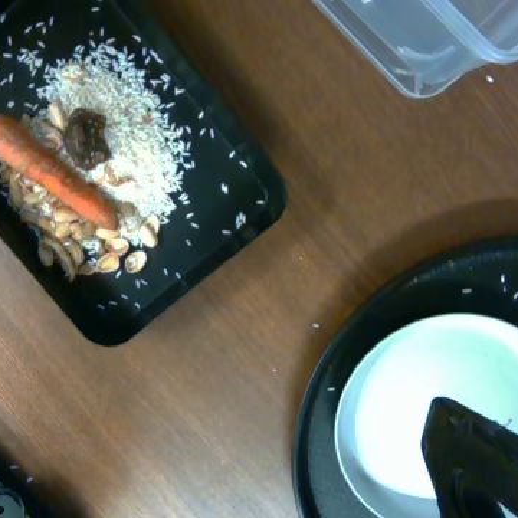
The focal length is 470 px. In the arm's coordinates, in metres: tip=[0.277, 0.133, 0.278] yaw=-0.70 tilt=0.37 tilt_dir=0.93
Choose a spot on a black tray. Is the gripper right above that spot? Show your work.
Black tray: pixel (108, 307)
Going straight down, the gripper lands at: (209, 274)
Error right in the picture: about -0.083 m
Error up in the picture: about -0.030 m
Picture right, in the arm's axes = (cos(yaw), sin(yaw)) = (cos(-0.70), sin(-0.70)) = (0.765, -0.644)
Picture up, in the arm's axes = (-sin(yaw), cos(yaw)) = (0.644, 0.765)
Move = error right * picture right + error up * picture up = -0.083 * (0.765, -0.644) + (-0.030) * (0.644, 0.765) = (-0.083, 0.031) m
New position = tip + move = (0.277, 0.133) + (-0.083, 0.031) = (0.194, 0.164) m
Distance to move = sqrt((-0.083)^2 + 0.031^2) = 0.089 m
Lined up (within 0.02 m)? 0.089 >= 0.02, so no
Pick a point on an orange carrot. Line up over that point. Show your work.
Orange carrot: pixel (6, 137)
Going straight down, the gripper lands at: (209, 274)
Error right in the picture: about -0.148 m
Error up in the picture: about 0.101 m
Picture right, in the arm's axes = (cos(yaw), sin(yaw)) = (cos(-0.70), sin(-0.70)) = (0.765, -0.644)
Picture up, in the arm's axes = (-sin(yaw), cos(yaw)) = (0.644, 0.765)
Move = error right * picture right + error up * picture up = -0.148 * (0.765, -0.644) + 0.101 * (0.644, 0.765) = (-0.048, 0.173) m
New position = tip + move = (0.277, 0.133) + (-0.048, 0.173) = (0.229, 0.306) m
Distance to move = sqrt((-0.048)^2 + 0.173^2) = 0.180 m
Lined up before moving (within 0.02 m)? 0.180 >= 0.02, so no
